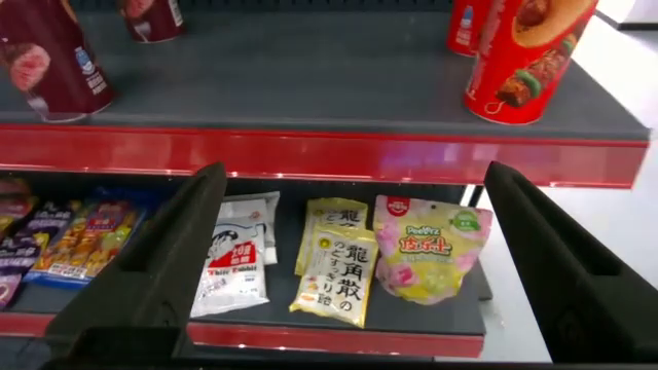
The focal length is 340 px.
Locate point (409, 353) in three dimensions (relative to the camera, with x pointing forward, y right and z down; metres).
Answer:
(0.602, 0.138, 0.295)

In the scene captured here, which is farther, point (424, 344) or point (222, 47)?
point (424, 344)

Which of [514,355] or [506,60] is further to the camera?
[514,355]

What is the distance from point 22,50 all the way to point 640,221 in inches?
76.48

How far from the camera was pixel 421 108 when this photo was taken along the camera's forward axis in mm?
293

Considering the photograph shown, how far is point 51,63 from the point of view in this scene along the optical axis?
250mm

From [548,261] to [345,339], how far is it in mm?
557

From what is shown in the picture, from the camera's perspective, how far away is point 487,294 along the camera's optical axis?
1.15m

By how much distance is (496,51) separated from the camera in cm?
24.9

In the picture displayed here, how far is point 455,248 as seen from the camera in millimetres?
530

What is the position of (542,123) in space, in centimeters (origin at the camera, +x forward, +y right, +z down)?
(27.4, 16.9, -5.0)

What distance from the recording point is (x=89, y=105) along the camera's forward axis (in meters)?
0.28

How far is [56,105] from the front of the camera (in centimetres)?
26.8

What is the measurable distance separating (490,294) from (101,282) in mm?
1275

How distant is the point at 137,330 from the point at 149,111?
27.6 cm

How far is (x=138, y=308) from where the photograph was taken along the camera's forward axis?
6.8cm

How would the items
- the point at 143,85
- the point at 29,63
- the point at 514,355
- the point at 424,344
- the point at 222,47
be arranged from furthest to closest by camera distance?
the point at 514,355
the point at 424,344
the point at 222,47
the point at 143,85
the point at 29,63

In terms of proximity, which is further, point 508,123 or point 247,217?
point 247,217

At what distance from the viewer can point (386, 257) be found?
579 millimetres

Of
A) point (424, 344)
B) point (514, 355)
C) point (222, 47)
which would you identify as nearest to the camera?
point (222, 47)

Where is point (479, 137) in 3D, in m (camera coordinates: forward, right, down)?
(0.271, 0.118, -0.039)

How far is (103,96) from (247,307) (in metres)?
0.43

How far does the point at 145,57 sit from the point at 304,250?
0.43 metres
